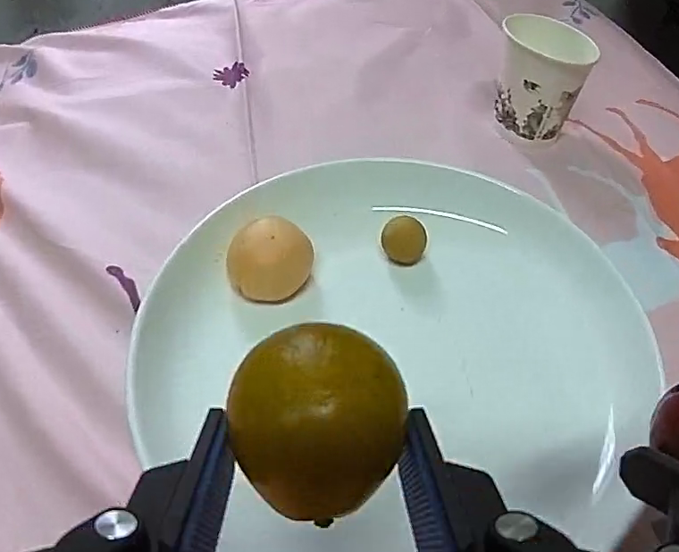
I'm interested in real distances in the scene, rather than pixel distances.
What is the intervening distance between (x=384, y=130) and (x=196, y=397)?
0.238 m

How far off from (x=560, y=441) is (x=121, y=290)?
0.244 meters

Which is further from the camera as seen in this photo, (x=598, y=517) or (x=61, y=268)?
(x=61, y=268)

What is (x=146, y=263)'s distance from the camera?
30.4 centimetres

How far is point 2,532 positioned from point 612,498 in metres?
0.280

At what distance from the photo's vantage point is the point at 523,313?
11.33 inches

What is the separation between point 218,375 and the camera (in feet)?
0.839

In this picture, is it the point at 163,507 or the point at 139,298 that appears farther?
the point at 139,298

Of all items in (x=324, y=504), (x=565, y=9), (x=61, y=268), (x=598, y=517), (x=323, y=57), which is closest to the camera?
(x=324, y=504)

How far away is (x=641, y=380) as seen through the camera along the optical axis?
24.0 centimetres

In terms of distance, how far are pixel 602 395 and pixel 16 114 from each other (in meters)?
0.479

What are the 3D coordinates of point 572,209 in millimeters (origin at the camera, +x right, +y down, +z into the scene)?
(156, -45, 344)

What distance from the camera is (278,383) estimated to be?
102 millimetres

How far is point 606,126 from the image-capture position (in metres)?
0.400

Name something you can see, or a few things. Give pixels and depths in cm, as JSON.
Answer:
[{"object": "pale orange fruit", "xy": [270, 258], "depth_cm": 27.0}, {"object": "paper cup", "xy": [547, 77], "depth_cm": 33.1}, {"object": "white plate", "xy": [538, 358], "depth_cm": 27.1}, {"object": "small yellow-green fruit", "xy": [404, 238], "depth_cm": 29.4}, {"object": "green-brown round fruit", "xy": [316, 419], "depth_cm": 9.8}]

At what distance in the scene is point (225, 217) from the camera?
0.289 m

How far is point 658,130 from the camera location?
0.393 meters

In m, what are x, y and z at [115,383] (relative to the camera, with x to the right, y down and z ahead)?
(-0.112, 0.054, 0.256)
